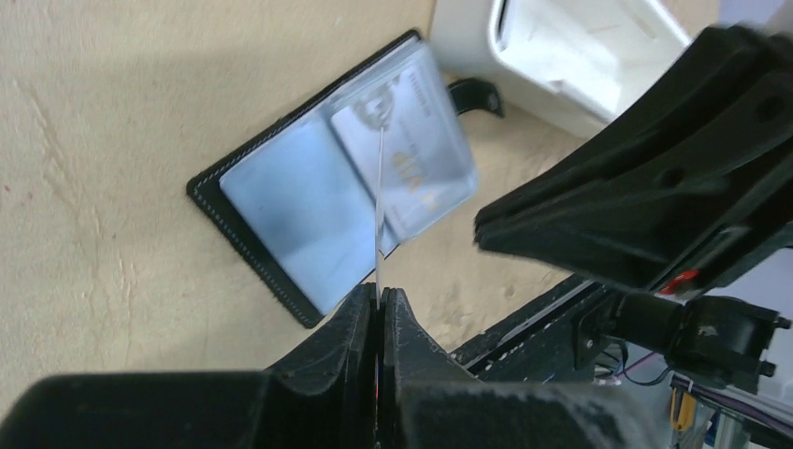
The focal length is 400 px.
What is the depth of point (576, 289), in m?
0.435
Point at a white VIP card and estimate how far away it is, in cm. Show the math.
Pixel: (425, 187)
Opposite edges: (362, 178), (447, 130)
Size in the image = sqrt((447 - 362)^2 + (178 - 130)^2) = 98 px
Real size: about 5.8 cm
Distance from the camera = focal length * real size / size in the image = 400 * 5.8 / 98 = 23.7 cm
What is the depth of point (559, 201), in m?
0.175
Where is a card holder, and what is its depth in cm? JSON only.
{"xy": [290, 175], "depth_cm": 19.7}
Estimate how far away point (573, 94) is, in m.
0.243
